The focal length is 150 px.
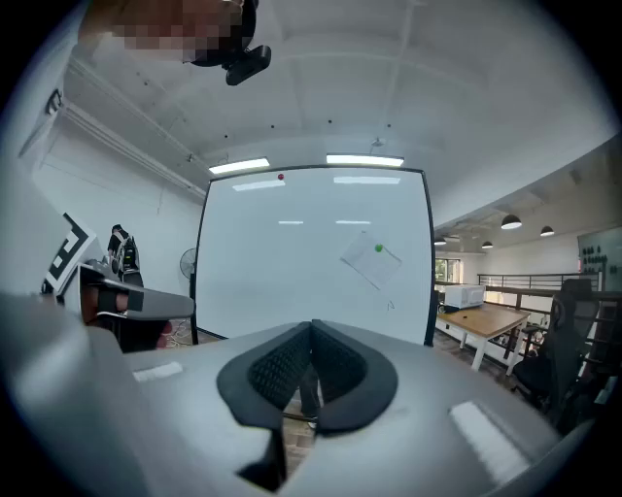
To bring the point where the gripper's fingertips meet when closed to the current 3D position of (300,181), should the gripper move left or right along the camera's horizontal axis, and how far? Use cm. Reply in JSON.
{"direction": "left", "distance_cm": 4.5}

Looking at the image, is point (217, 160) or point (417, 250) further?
point (217, 160)

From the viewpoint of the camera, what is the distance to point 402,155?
2.544 metres

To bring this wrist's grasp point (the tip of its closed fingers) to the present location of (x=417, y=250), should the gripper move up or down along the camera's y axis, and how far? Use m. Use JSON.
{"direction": "up", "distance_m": 0.036}

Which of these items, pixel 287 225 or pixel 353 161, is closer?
pixel 287 225

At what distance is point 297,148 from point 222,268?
300.0 cm

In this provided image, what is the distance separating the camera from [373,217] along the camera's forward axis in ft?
1.911

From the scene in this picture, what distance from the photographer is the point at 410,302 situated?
20.39 inches

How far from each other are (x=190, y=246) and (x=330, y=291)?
3.942m

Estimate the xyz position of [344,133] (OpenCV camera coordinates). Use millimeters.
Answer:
(610, -2130, 2315)

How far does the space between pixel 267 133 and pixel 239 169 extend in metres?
0.910

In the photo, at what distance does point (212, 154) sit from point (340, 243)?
3.960 metres

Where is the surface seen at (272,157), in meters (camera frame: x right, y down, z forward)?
(-0.885, -2.014, 2.953)

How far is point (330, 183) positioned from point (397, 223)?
34.0 cm

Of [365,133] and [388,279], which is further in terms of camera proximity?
[365,133]

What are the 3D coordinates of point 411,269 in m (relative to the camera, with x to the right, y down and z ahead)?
(0.411, 0.093, 0.535)

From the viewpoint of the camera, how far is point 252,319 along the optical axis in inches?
23.50

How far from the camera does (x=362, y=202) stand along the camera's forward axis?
59.7 cm

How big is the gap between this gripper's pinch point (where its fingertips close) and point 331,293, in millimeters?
487

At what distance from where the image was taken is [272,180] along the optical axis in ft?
2.204

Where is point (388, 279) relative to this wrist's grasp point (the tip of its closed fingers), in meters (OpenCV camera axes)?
(0.313, 0.076, 0.437)

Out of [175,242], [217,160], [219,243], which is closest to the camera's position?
[219,243]

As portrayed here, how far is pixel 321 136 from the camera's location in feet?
7.943

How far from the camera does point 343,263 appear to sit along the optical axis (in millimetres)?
576

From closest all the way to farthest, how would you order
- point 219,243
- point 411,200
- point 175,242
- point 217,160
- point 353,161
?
1. point 411,200
2. point 219,243
3. point 353,161
4. point 175,242
5. point 217,160

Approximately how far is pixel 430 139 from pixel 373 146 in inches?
64.64

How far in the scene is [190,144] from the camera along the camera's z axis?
2.344m
